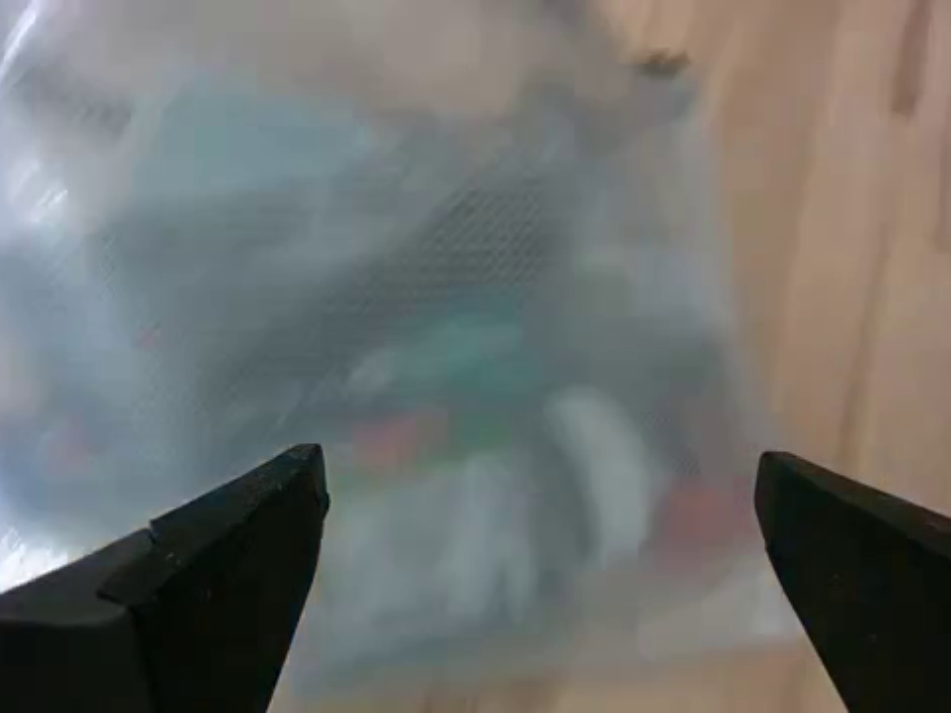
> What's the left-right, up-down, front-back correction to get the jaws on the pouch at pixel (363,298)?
Left 5.2 cm; up 0.2 cm; forward 11.7 cm.
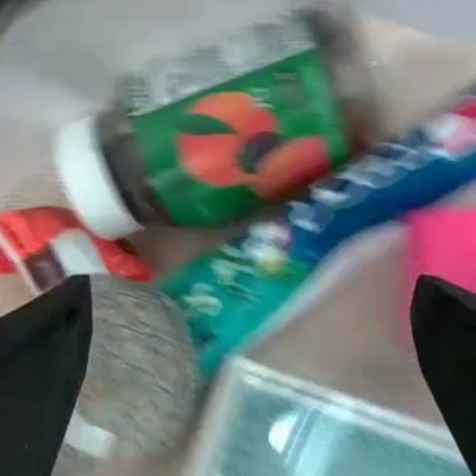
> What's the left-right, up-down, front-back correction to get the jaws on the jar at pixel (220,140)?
Left 1.0 cm; up 2.1 cm; forward 7.9 cm.
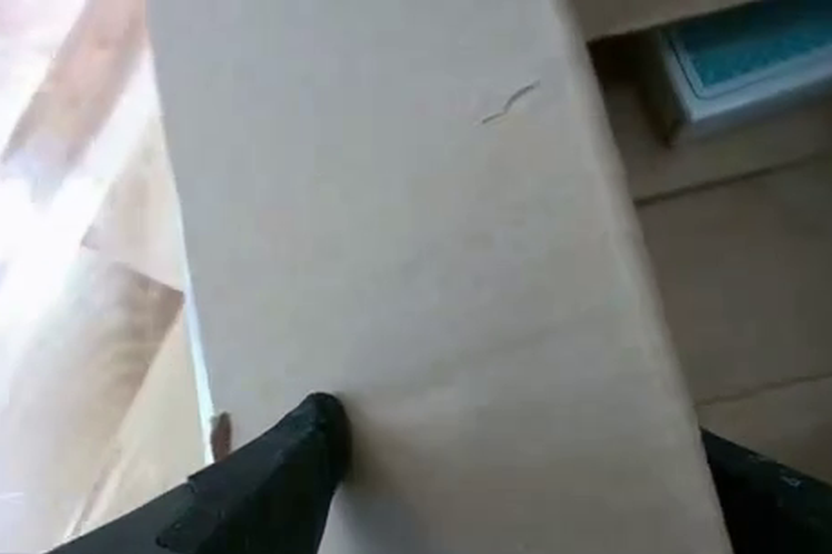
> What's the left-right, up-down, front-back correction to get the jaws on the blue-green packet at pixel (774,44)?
Right 9.5 cm; up 7.8 cm; forward 10.3 cm.
